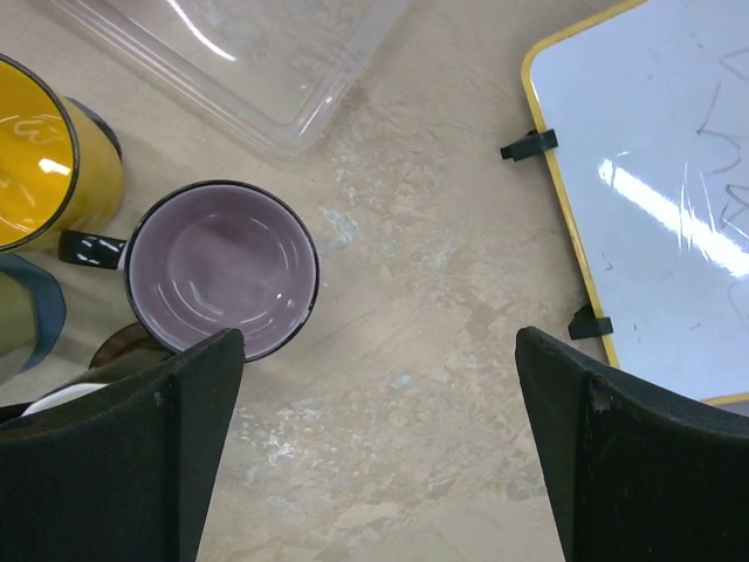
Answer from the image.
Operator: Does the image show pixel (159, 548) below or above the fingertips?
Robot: below
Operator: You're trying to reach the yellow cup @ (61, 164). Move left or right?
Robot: left
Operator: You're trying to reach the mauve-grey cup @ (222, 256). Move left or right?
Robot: left
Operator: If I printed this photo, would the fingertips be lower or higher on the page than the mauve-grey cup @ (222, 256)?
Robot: lower
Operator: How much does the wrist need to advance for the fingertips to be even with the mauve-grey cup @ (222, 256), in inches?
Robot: 5 inches
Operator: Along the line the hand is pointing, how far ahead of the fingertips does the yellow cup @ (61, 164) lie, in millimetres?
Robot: 149 millimetres
